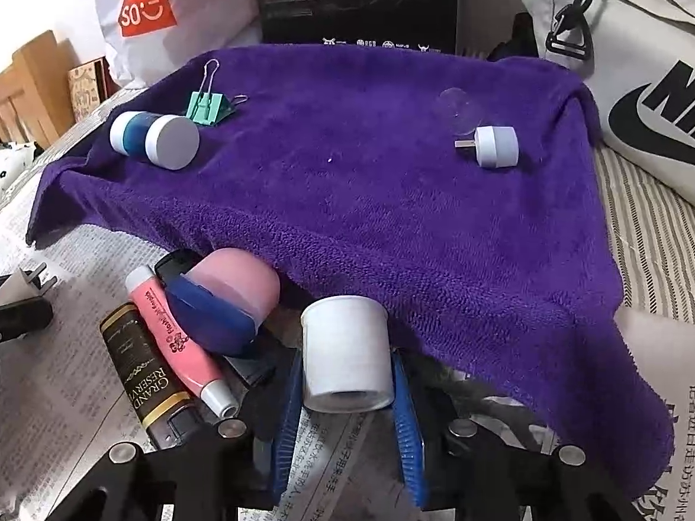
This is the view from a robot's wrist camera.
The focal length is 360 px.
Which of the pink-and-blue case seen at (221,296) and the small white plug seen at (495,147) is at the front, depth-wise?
The pink-and-blue case
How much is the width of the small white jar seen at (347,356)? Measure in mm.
27 millimeters
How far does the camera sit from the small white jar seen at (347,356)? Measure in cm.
10.3 centimeters
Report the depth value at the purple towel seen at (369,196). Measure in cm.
18.1 centimeters
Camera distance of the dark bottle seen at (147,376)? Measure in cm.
12.0 centimeters
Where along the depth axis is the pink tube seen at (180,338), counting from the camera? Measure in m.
0.129 meters
